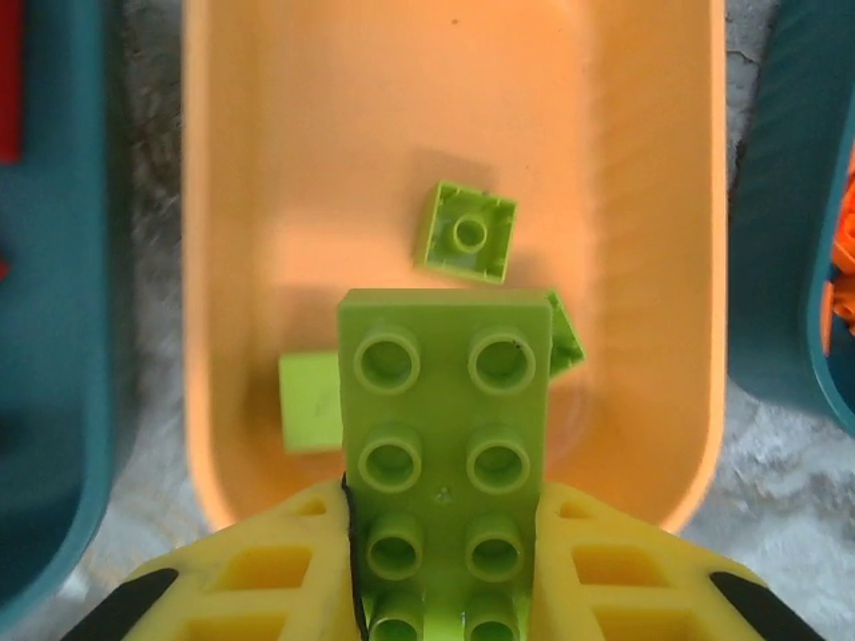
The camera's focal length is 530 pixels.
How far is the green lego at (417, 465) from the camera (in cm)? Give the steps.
True size ≈ 3.0 cm
Opposite edges: (346, 465), (543, 465)
Size in pixels = 543 - 346 = 197 px
Depth = focal length · true size / size in pixels = 530 · 3.0 / 197 = 8.1 cm
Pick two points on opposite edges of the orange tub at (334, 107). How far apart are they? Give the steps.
True size ≈ 16.1 cm
Opposite edges: (185, 265), (724, 265)
Size in pixels = 724 - 185 = 539 px
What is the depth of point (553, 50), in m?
0.220
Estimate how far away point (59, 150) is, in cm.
18.1
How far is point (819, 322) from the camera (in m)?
0.181
